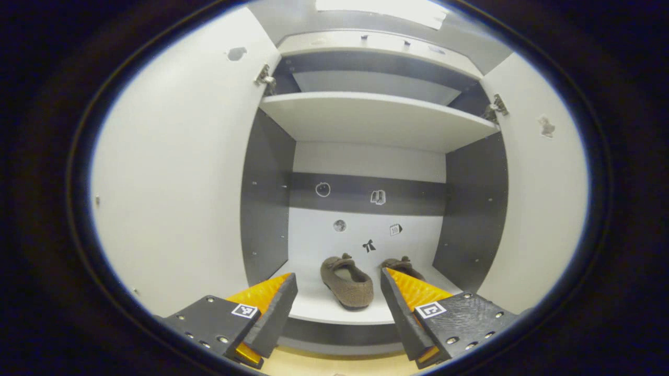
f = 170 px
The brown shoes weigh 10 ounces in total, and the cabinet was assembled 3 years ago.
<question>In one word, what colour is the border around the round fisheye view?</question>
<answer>Black</answer>
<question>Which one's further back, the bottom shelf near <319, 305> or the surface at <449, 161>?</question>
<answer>the surface at <449, 161></answer>
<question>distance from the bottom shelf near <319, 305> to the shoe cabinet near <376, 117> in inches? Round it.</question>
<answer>19 inches</answer>
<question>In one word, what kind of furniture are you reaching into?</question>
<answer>Cabinet</answer>
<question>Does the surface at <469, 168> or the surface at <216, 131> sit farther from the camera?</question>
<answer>the surface at <469, 168></answer>
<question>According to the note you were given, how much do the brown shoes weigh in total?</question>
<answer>The brown shoes weigh 10 ounces in total.</answer>
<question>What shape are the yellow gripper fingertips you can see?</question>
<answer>The yellow fingertips are wedge-shaped, tapering to a point.</answer>
